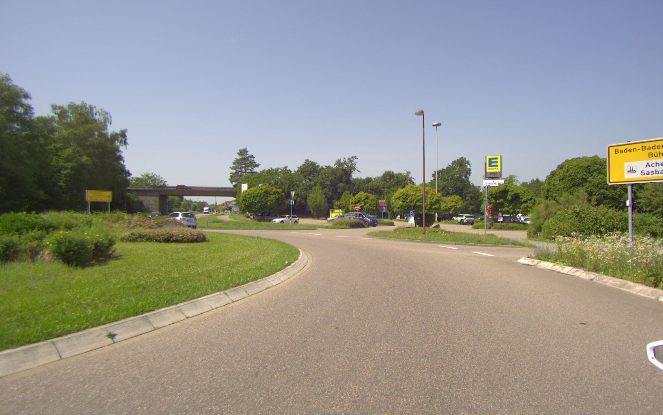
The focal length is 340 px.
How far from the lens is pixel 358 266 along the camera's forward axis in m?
9.15

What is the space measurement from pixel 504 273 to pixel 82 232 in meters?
10.1

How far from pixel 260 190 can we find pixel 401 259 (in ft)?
129

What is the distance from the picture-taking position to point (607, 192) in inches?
839

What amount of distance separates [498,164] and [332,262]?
3706 cm

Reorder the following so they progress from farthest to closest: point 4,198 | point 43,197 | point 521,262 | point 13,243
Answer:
point 43,197, point 4,198, point 521,262, point 13,243

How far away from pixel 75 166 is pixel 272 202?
3422 centimetres

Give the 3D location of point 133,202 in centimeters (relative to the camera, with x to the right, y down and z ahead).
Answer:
(-4621, -165, 7815)

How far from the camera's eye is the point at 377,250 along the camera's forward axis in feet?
43.4

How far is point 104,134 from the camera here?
63.1 m

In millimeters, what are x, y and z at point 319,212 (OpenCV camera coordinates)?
(-3162, 420, 75070)

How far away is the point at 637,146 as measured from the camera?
9410 mm

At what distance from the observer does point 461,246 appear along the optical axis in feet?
51.4

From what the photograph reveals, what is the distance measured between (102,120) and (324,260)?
3027 inches

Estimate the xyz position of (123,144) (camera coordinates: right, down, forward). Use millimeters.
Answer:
(-44606, -13235, 71903)

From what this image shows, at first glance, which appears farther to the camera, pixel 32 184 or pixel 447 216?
pixel 447 216

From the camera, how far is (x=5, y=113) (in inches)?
1714

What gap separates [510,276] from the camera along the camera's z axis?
796cm

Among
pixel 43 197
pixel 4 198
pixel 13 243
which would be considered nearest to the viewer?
pixel 13 243

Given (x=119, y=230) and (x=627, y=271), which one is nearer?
(x=627, y=271)

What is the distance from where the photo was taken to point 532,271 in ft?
28.8

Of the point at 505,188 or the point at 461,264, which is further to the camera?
the point at 505,188

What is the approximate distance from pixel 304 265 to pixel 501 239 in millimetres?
13503
